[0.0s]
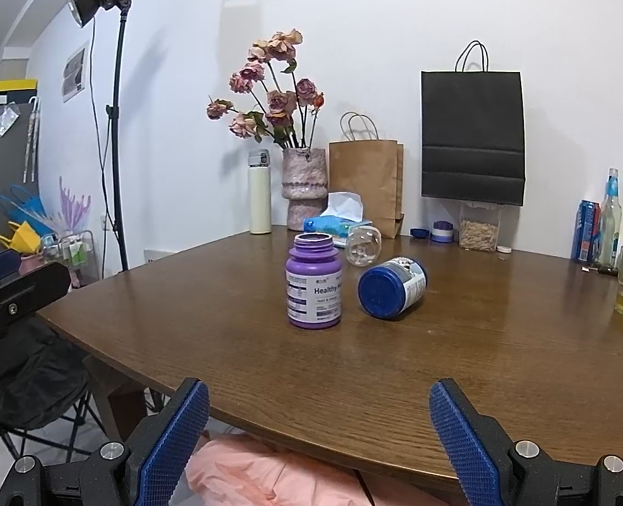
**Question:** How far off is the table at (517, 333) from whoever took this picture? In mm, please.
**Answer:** ~341 millimeters

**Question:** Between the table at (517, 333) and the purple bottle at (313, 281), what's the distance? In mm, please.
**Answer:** ~251 millimeters

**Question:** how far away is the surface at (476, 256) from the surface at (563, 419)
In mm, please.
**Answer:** ~546 millimeters

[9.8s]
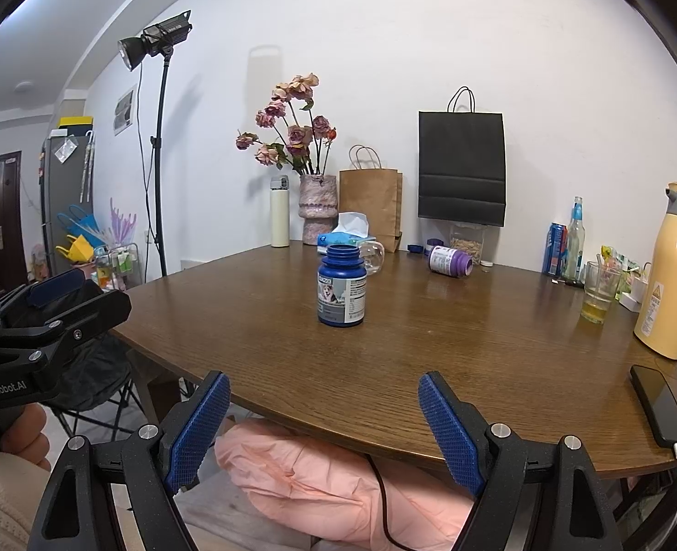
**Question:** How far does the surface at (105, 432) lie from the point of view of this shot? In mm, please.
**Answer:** ~785 millimeters

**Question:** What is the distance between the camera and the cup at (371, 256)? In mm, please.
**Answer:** ~590 millimeters

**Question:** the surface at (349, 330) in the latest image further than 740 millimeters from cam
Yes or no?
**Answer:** no

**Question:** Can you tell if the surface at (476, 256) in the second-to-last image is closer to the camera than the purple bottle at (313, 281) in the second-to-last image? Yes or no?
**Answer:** no

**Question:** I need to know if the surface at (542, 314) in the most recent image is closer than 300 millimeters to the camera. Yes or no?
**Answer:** no

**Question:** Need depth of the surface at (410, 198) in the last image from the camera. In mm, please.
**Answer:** ~878 millimeters

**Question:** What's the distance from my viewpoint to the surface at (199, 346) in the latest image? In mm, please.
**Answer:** ~296 millimeters

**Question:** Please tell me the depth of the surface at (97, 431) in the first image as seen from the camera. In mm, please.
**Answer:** ~1001 millimeters

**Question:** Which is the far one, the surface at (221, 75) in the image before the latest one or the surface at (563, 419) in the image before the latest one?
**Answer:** the surface at (221, 75) in the image before the latest one

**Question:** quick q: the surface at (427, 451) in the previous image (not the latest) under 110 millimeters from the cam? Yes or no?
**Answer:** no

